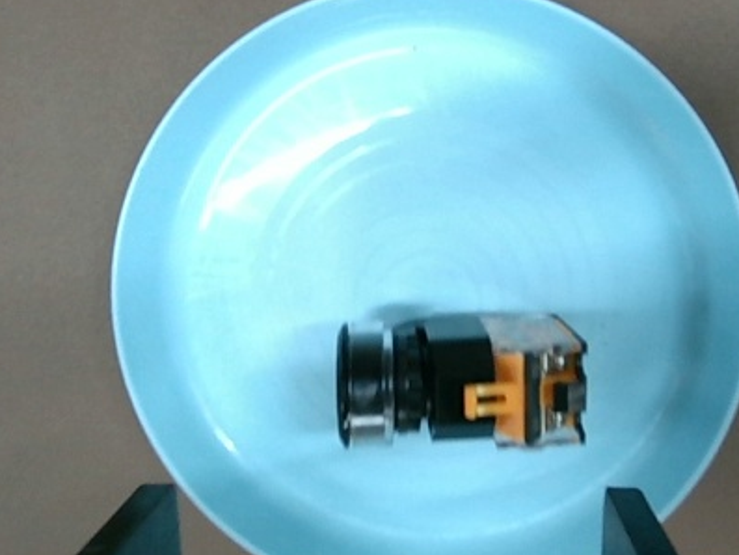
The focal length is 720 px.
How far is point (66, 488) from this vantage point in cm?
25.7

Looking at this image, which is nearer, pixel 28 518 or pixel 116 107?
pixel 116 107

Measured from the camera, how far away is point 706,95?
20.2 centimetres

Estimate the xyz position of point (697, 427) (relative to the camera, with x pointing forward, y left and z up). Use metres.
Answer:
(0.204, -0.096, -0.044)

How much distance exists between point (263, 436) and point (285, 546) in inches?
1.36

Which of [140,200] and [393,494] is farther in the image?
[393,494]

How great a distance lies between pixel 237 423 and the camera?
0.769ft

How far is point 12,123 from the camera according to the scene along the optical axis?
23.5cm

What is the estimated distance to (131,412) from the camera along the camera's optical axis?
0.248 metres

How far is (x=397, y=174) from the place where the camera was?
21.4 centimetres

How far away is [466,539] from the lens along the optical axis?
0.759 feet

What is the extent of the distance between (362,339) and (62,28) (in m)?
0.134

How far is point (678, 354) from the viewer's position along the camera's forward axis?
210mm

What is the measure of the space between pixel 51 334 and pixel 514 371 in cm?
15.4

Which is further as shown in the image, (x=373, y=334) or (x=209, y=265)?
(x=209, y=265)

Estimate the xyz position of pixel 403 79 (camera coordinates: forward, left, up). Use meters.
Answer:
(0.207, -0.010, 0.057)

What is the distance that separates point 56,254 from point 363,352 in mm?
113
